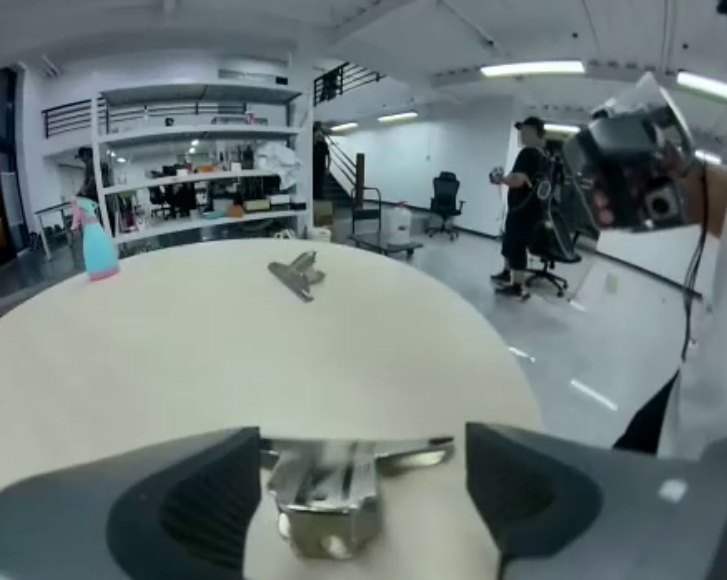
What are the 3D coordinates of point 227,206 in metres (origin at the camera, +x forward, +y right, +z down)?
(2.266, -1.350, -0.841)

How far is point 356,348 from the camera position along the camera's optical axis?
289mm

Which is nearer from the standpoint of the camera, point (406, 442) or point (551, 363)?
point (406, 442)

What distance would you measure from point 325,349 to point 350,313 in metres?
0.087

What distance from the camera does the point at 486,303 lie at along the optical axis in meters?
2.284

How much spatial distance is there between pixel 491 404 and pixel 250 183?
9.796 ft

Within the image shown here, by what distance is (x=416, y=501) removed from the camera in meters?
0.137

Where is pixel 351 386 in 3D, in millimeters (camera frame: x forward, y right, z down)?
(235, -11, 95)

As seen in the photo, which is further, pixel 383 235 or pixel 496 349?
pixel 383 235

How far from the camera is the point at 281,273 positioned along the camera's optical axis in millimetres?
451

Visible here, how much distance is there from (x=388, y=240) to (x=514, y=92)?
3.732 metres

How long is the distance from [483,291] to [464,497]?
267.2 centimetres

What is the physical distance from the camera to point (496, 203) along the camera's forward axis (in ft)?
15.318

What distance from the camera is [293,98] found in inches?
90.61

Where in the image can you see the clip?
(325,497)

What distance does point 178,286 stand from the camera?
0.428 metres

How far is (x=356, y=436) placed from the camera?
0.184m

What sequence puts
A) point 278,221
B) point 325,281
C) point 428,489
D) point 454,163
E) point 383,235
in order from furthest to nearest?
point 454,163, point 383,235, point 278,221, point 325,281, point 428,489
